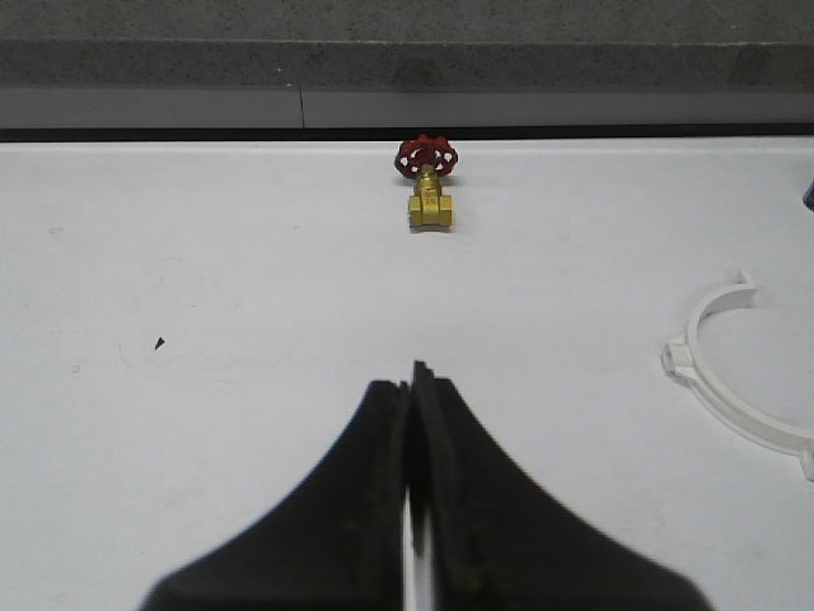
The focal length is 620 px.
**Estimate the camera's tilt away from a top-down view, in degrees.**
41

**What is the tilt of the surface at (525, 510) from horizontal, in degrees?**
42

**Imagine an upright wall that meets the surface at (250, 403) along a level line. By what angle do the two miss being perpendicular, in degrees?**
0

